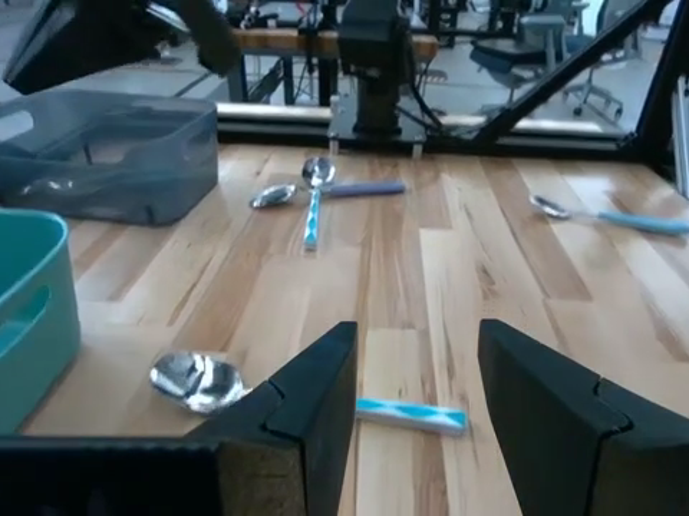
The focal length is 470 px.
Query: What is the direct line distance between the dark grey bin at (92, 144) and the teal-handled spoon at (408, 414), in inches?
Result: They're about 19.8 inches apart.
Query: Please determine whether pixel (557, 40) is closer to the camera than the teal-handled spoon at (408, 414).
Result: No
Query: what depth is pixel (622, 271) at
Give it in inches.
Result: It's about 14.9 inches away.
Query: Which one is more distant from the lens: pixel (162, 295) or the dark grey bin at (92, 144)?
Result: Looks like the dark grey bin at (92, 144).
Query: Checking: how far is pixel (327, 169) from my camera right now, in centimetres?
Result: Its depth is about 53.0 centimetres.
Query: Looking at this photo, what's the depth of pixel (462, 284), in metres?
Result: It's 0.364 metres away.
